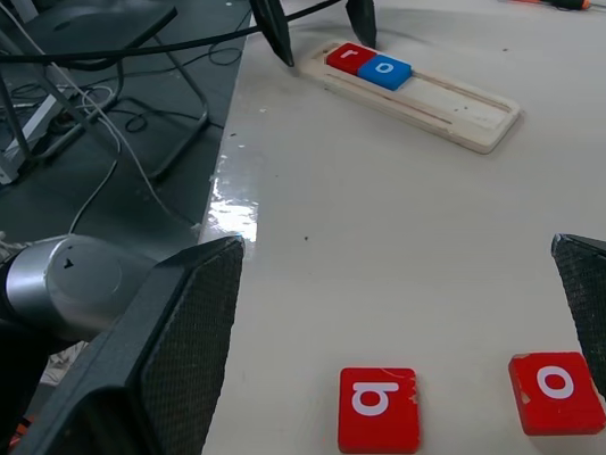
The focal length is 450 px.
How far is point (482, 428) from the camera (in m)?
0.171
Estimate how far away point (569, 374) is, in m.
0.179
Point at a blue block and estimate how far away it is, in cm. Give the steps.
Pixel: (382, 71)
Edges: (364, 63), (406, 79)
Size in pixels = √((406 − 364)² + (79 − 63)²) = 45 px
Real size ≈ 3.6 cm
Distance = focal length × real size / size in pixels = 450 × 3.6 / 45 = 36.0 cm
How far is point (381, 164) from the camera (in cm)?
27.8
